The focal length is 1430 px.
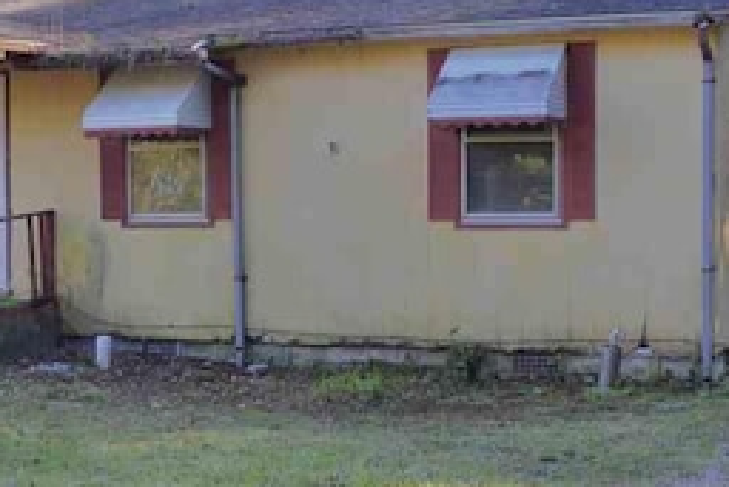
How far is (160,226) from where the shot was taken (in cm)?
1368

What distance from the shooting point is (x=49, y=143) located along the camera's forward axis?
1417 centimetres

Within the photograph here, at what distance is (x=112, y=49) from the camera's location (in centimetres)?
1308

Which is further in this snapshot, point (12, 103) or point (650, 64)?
point (12, 103)

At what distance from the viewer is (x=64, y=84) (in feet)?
46.3

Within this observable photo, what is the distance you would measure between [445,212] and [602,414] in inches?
105

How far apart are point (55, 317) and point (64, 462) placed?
220 inches

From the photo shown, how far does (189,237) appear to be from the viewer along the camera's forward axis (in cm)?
1357

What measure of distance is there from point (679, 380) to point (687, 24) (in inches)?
114

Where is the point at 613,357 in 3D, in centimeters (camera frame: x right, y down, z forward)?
(206, 95, 1190)

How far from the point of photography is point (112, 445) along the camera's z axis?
30.7 feet

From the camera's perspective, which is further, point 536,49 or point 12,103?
point 12,103

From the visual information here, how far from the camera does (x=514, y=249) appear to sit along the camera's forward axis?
40.5 ft

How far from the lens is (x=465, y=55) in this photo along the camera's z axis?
12204mm

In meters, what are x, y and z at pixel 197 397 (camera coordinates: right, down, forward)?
(-1.39, 1.28, 11.88)

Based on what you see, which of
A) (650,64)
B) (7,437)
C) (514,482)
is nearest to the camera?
(514,482)

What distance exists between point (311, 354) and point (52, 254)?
2.94 meters

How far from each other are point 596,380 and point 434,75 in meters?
2.97

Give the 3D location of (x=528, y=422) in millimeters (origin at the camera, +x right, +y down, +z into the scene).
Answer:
(1180, 1297, 10348)

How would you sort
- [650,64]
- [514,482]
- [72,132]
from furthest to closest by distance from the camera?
[72,132]
[650,64]
[514,482]

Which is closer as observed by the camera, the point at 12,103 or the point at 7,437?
the point at 7,437

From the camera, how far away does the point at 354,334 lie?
1300 cm

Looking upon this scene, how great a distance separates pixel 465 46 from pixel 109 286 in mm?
4271
